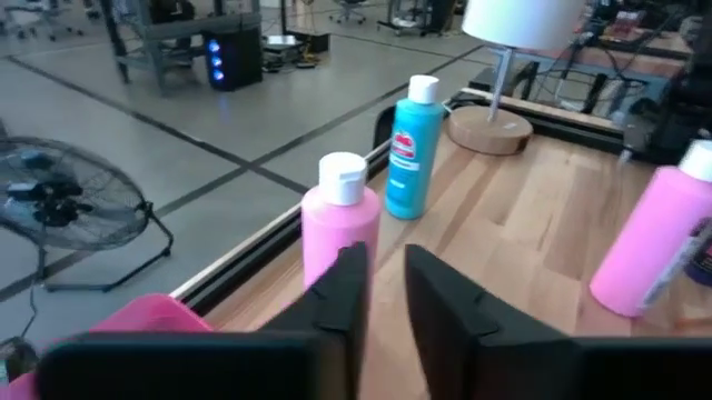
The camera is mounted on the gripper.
Operator: Are both of these false from the camera's view: 'the teal bottle @ x=418, y=110 is right of the gripper' and 'the gripper is left of the teal bottle @ x=418, y=110'?
Robot: no
Operator: Does the white cap @ x=342, y=166 miss out on being the less distant of it and the teal bottle @ x=418, y=110 from the lens?
Robot: no
Operator: Suppose a depth sensor's output is colored so far things are bright and near things are dark. Which of the pink bottle @ x=339, y=205 or the teal bottle @ x=418, y=110 shows up brighter?
Robot: the teal bottle
